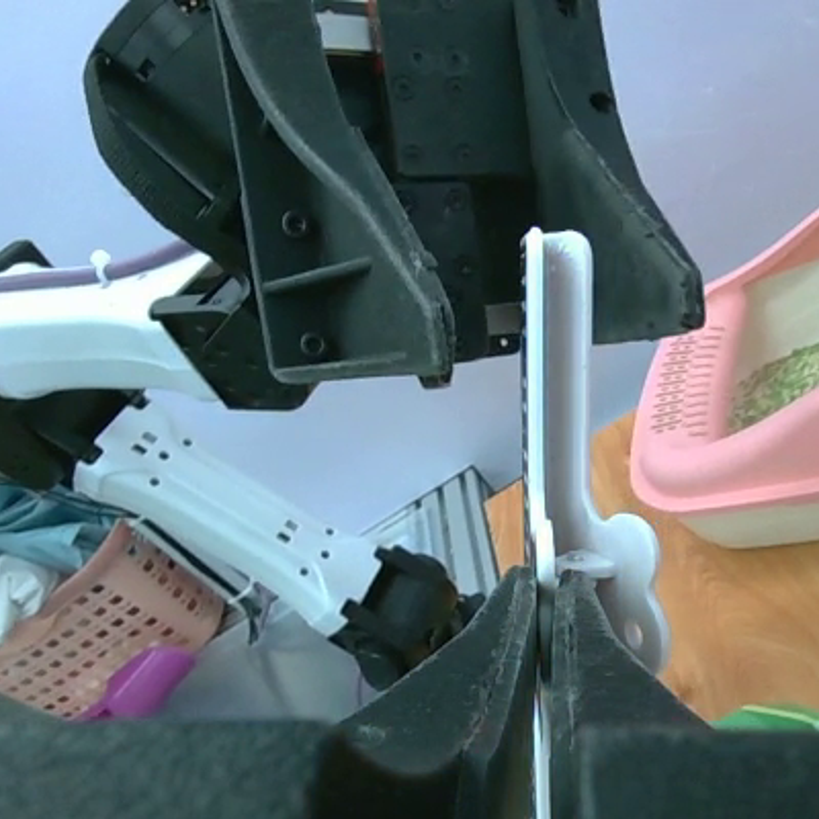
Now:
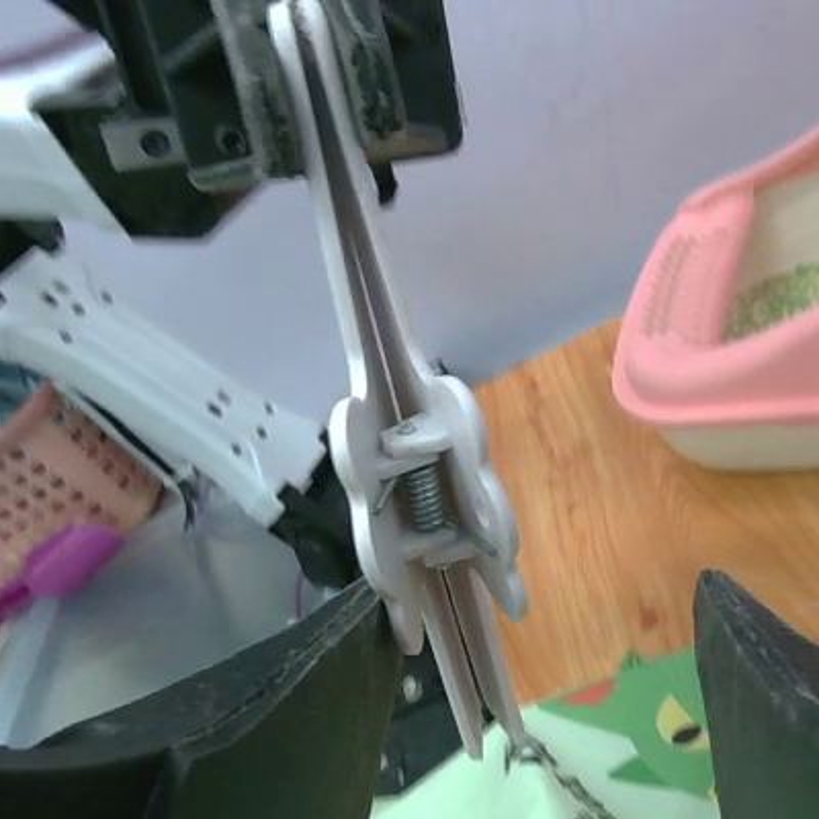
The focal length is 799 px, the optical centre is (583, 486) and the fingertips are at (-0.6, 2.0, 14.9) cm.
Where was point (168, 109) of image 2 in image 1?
[261, 320]
